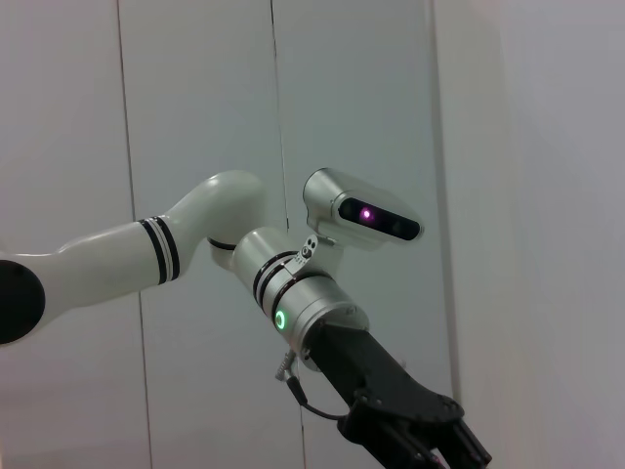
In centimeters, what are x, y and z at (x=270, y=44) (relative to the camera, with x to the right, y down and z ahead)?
(-11.4, -44.5, 137.6)

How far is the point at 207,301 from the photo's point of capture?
1.421 meters

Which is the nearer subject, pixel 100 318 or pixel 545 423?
pixel 545 423

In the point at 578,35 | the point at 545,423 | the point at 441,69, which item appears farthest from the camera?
the point at 441,69

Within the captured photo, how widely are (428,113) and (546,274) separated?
0.599m

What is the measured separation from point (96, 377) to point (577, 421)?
1.105 meters

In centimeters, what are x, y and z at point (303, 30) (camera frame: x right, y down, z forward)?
(-3.7, -47.6, 137.6)

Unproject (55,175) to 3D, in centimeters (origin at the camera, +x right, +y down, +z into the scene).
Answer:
(-61.6, -14.2, 139.2)

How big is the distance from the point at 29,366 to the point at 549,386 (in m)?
1.194

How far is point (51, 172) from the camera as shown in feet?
4.564

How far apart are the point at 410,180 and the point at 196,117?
1.709ft

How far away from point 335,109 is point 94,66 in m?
0.565

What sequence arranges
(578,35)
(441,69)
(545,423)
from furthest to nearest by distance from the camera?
(441,69)
(545,423)
(578,35)

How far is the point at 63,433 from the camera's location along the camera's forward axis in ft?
4.815

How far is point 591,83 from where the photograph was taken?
733 millimetres

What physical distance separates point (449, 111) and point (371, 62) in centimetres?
22.4

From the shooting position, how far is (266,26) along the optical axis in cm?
137.5

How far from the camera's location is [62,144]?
1.386 m

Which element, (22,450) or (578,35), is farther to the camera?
(22,450)

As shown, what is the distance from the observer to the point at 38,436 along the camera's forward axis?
57.72 inches

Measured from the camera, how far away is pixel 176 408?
146.3 centimetres

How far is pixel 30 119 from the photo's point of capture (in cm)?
138.1
